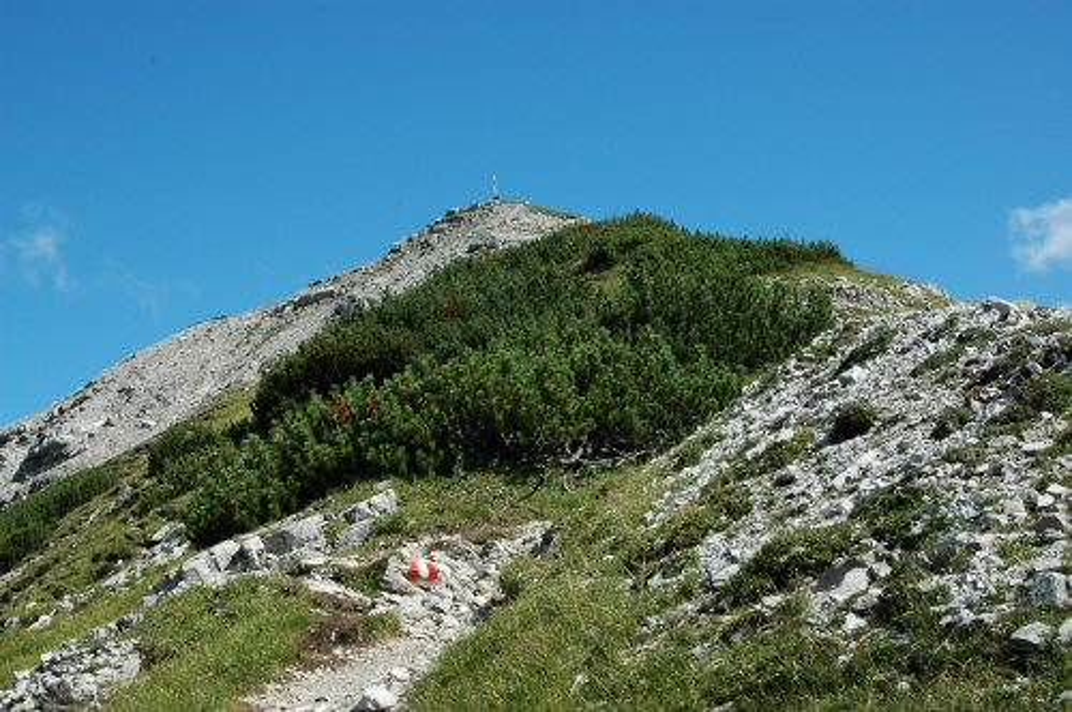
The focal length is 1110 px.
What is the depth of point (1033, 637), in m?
6.898
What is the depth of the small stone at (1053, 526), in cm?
828.1
